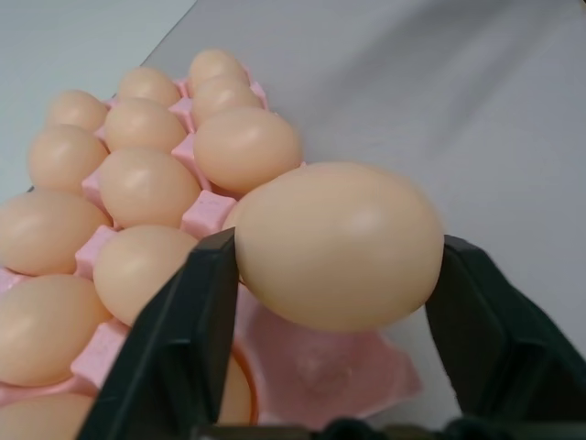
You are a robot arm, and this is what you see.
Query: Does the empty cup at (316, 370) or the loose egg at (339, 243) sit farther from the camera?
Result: empty cup
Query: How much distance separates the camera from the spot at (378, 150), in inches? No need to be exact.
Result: 8
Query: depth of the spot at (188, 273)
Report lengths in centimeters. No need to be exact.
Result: 8
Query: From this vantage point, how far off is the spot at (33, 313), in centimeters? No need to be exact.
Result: 11
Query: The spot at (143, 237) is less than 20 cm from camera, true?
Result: Yes.
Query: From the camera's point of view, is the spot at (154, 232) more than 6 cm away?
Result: Yes.
